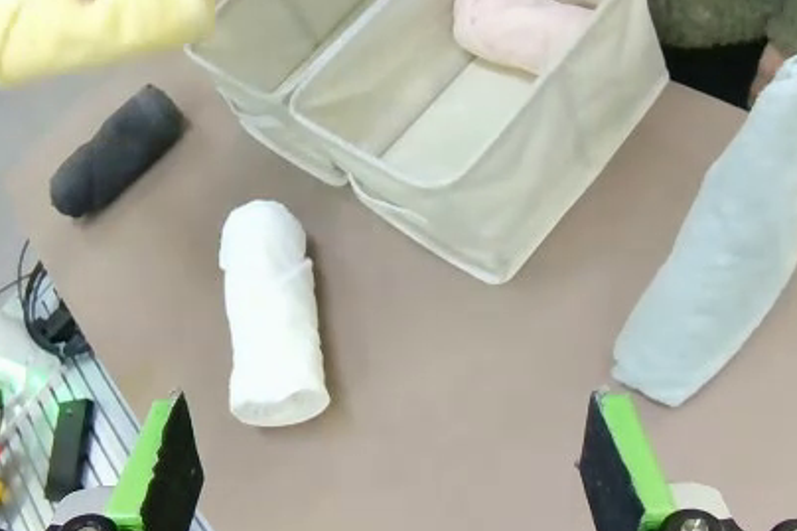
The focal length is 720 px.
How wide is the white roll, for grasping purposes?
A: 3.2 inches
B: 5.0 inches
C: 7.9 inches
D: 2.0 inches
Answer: A
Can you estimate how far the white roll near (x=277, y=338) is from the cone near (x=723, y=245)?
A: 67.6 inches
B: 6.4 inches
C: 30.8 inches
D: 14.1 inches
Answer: D
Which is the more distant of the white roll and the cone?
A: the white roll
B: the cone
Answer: A
